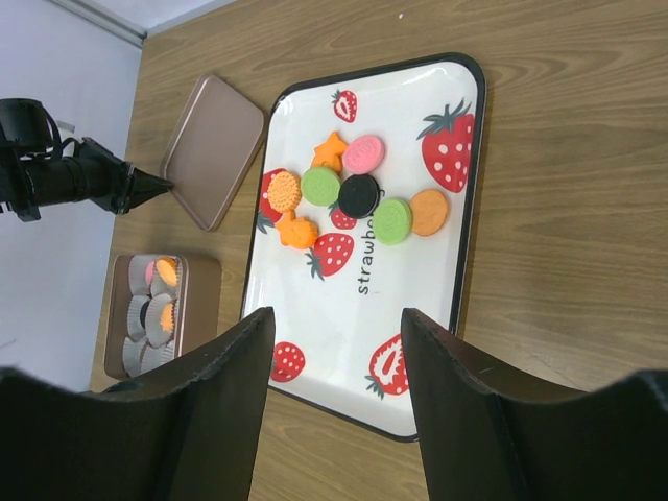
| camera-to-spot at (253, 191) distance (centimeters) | 52.8 |
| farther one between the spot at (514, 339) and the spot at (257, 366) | spot at (514, 339) |
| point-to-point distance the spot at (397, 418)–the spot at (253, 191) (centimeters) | 32.4 |
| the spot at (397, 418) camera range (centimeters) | 37.1 |
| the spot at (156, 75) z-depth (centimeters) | 71.8 |
